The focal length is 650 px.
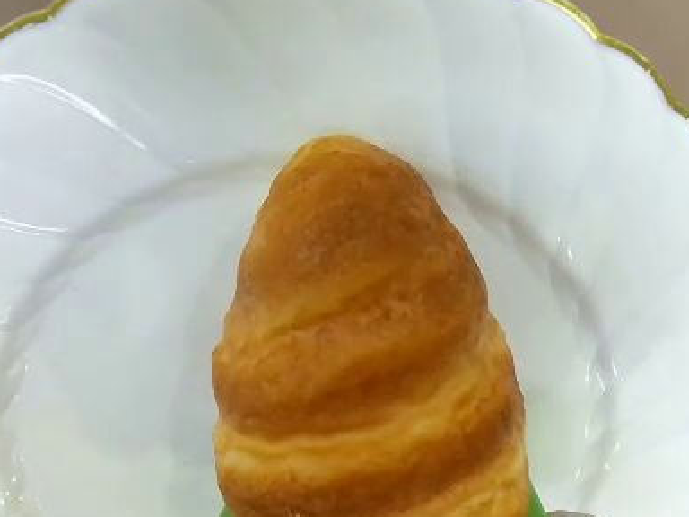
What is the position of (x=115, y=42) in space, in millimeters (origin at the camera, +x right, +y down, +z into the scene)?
(-37, -36, 99)

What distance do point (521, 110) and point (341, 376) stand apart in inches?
2.20

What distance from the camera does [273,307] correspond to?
0.10 meters

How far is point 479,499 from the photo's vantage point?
9.9cm

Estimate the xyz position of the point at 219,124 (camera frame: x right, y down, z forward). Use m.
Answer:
(-0.021, -0.023, 0.108)

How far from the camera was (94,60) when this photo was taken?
0.10 meters

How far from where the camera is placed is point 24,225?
0.362ft

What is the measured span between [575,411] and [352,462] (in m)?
0.07

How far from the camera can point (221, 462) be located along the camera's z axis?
10.5cm

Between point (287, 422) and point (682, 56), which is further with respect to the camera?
point (682, 56)

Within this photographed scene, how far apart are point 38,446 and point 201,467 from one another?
0.04 metres

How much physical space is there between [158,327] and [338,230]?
0.05 m

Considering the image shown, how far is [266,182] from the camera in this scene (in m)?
0.11

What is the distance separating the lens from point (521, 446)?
10.8cm

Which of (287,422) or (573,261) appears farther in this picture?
(573,261)

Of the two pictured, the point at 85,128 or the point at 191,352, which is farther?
the point at 191,352

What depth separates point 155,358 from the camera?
12.6cm

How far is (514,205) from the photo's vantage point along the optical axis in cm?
11.9

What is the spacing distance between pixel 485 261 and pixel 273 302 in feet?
0.15

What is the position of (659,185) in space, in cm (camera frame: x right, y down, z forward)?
(6.1, -1.5, 11.6)

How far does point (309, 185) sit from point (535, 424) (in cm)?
7.9
